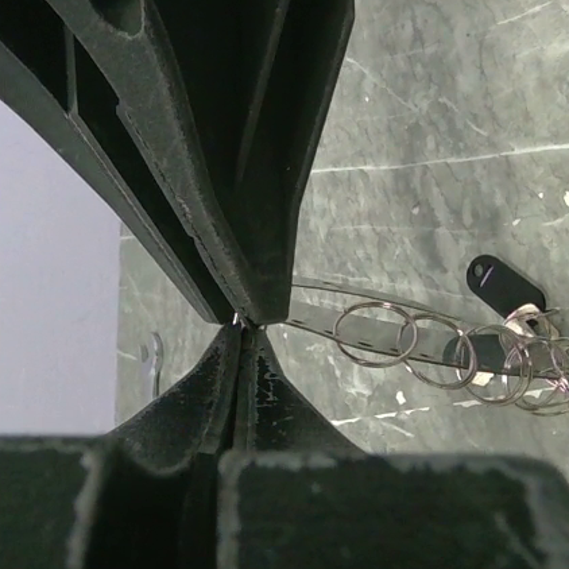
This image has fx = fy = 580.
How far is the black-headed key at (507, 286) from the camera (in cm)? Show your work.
True span ≈ 2.2 cm
Edges: (492, 307), (519, 272)
Span in pixels = √((519 - 492)² + (307 - 272)²) = 44 px
Depth = focal length × true span / span in pixels = 580 × 2.2 / 44 = 29.0 cm
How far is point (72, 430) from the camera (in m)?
0.666
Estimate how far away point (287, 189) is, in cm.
13.9
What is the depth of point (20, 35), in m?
0.102
